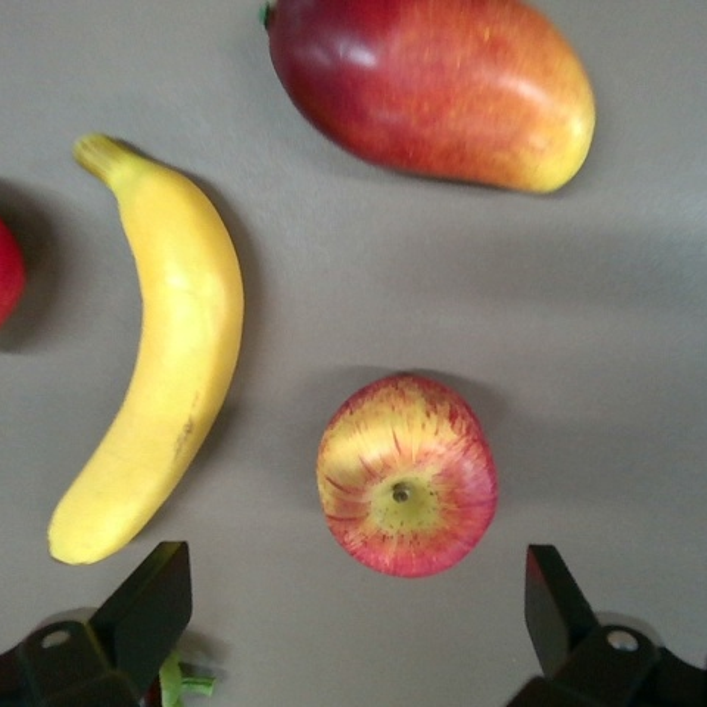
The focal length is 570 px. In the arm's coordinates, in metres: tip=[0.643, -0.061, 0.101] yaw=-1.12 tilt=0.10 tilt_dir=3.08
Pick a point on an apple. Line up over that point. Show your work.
Apple: pixel (407, 495)
Going straight down, the gripper lands at: (370, 513)
Gap right in the picture ≈ 0.014 m
Gap up in the picture ≈ 0.006 m
Picture right, in the arm's axes = (cos(yaw), sin(yaw)) = (cos(-1.12), sin(-1.12)) = (0.436, -0.900)
Picture up, in the arm's axes = (-sin(yaw), cos(yaw)) = (0.900, 0.436)
Move = gap right × picture right + gap up × picture up = 0.014 × (0.436, -0.900) + 0.006 × (0.900, 0.436) = (0.012, -0.010) m
Goal = tip + move = (0.643, -0.061) + (0.012, -0.010) = (0.655, -0.071) m
Length of the move = √(0.012² + (-0.010)²) = 0.016 m
Lined up before the move (within 0.02 m)? 0.016 < 0.02, so yes
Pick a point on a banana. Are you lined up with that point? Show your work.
Banana: pixel (153, 382)
Going straight down, the gripper lands at: (370, 513)
Gap right in the picture ≈ -0.087 m
Gap up in the picture ≈ 0.043 m
Picture right, in the arm's axes = (cos(yaw), sin(yaw)) = (cos(-1.12), sin(-1.12)) = (0.436, -0.900)
Picture up, in the arm's axes = (-sin(yaw), cos(yaw)) = (0.900, 0.436)
Move = gap right × picture right + gap up × picture up = -0.087 × (0.436, -0.900) + 0.043 × (0.900, 0.436) = (0.001, 0.097) m
Goal = tip + move = (0.643, -0.061) + (0.001, 0.097) = (0.644, 0.036) m
Length of the move = √(0.001² + 0.097²) = 0.097 m
Lined up (within 0.02 m)? 0.097 ≥ 0.02, so no
